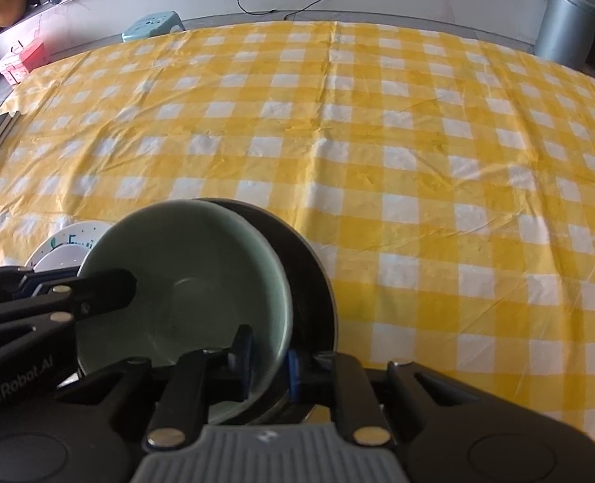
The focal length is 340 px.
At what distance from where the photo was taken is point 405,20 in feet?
3.976

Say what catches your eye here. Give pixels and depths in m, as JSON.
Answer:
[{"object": "dark bowl", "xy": [308, 284], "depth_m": 0.137}, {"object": "green bowl", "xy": [187, 294], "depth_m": 0.152}]

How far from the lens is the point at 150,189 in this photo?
30.8 centimetres

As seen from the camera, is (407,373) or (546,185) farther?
(546,185)

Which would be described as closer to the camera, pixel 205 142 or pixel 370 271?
pixel 370 271

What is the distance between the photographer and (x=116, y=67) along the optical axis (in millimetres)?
442

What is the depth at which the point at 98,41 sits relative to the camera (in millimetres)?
1388

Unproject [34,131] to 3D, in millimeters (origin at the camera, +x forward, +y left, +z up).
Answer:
(392, 385, 169)

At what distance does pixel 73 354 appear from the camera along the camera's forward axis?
85mm

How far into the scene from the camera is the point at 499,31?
1.155m

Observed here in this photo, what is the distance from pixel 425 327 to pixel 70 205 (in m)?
0.346

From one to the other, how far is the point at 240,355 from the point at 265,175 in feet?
0.744

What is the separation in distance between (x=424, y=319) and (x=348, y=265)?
6.8 cm

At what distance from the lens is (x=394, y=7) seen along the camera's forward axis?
3.917ft

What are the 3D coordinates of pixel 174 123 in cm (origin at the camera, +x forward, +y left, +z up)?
(35.1, 13.2, 13.0)

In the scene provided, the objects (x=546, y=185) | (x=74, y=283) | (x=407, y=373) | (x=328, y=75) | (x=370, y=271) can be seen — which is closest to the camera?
(x=407, y=373)

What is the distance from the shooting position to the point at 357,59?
1.269 ft

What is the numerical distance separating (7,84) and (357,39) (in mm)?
2178
